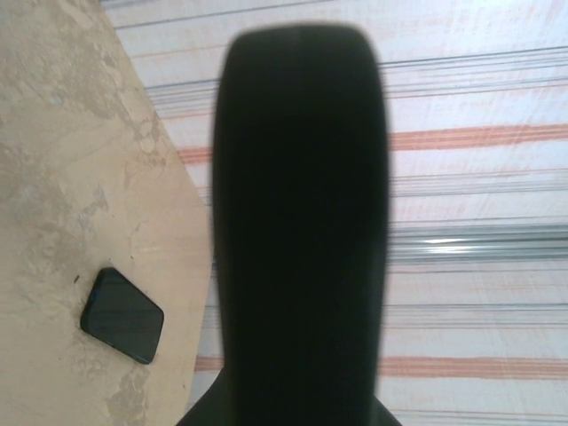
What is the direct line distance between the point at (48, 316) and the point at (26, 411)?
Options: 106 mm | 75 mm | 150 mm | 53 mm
75 mm
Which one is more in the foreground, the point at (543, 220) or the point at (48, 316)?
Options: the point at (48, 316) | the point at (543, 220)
the point at (48, 316)
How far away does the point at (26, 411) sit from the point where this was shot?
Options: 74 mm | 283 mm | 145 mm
283 mm
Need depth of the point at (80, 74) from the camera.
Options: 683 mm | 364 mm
364 mm
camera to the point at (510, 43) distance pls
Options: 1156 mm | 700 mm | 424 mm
424 mm
